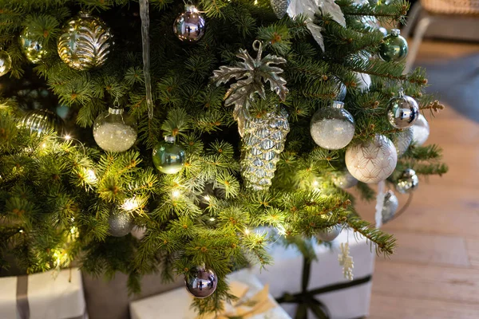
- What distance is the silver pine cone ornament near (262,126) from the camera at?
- 1003 millimeters
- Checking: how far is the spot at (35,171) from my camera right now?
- 970 millimeters
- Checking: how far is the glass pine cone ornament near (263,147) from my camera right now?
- 1013 millimeters
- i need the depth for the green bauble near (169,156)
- 961 millimeters
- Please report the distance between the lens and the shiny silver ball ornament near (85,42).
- 967 millimeters
